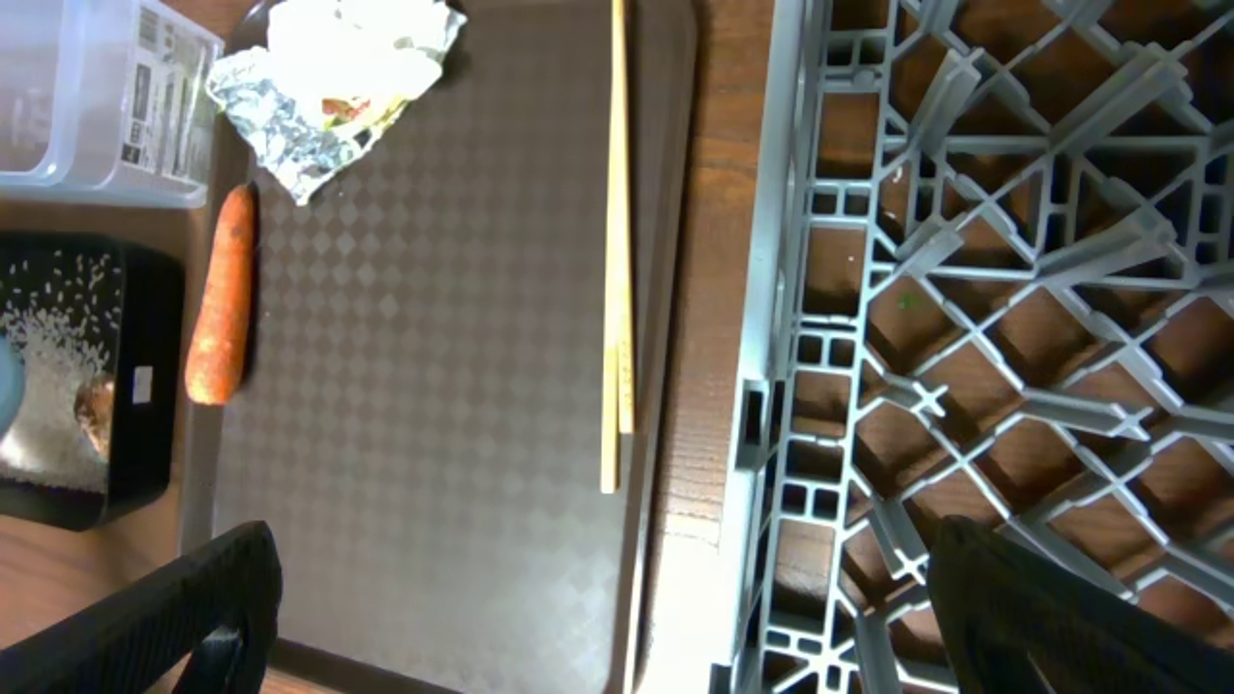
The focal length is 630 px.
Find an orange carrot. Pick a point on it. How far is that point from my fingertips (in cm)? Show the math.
Where the fingertips would meet: at (609, 573), depth: about 9.5 cm
Orange carrot: at (220, 334), depth: about 37.0 cm
Ahead = object depth - fingertip depth = 37.0 - 9.5 = 27.5 cm
Right of the fingertips: about -23.2 cm
Down from the fingertips: about -4.0 cm
Straight-line distance = sqrt(ahead^2 + right^2 + down^2) = sqrt(27.5^2 + (-23.2)^2 + (-4.0)^2) = 36.2 cm
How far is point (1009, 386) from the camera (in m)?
0.26
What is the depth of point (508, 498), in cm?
33.6
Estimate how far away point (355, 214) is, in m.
0.37
